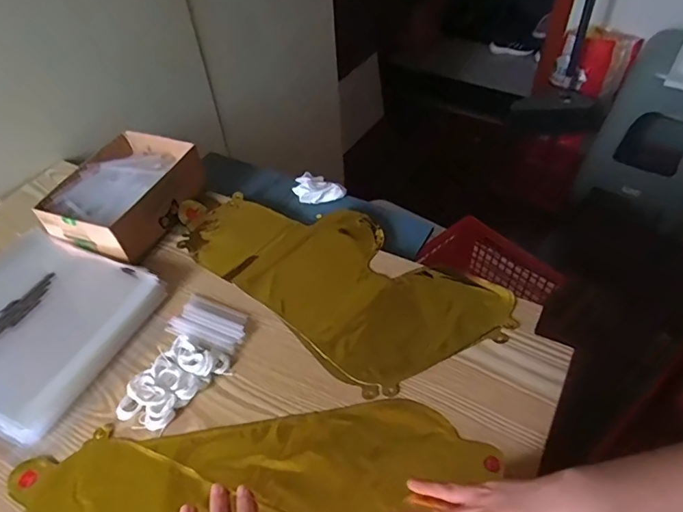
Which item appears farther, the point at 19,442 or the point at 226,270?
the point at 226,270

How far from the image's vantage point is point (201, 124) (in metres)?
1.084

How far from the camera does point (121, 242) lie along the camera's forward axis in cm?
59.7

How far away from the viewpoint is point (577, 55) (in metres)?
1.996

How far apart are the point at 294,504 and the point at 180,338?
0.724 ft

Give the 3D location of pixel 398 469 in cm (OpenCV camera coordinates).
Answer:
(5.2, 19.4, 43.0)

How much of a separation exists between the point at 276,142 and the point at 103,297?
1.393 meters

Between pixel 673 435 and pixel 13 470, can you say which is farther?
pixel 673 435

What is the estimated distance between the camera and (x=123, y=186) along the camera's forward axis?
649 mm

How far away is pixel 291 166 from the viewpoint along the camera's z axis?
1983 millimetres

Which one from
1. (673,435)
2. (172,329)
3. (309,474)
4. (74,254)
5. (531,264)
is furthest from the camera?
(531,264)

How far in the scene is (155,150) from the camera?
2.368 ft

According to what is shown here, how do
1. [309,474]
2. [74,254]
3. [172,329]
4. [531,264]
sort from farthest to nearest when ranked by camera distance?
[531,264]
[74,254]
[172,329]
[309,474]

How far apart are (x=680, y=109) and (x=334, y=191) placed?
160.7cm

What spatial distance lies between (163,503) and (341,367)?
20.9 cm

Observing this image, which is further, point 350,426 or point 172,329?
point 172,329

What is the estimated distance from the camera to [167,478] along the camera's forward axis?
1.440ft

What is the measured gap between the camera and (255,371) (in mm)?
515

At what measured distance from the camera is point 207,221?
693mm

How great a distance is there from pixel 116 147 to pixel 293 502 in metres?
0.572

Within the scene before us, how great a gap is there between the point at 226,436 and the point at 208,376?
2.66 inches

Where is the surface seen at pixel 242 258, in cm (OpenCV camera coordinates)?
(-12.9, 0.3, 63.6)

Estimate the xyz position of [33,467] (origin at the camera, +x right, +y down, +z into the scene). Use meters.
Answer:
(-0.291, 0.200, 0.451)
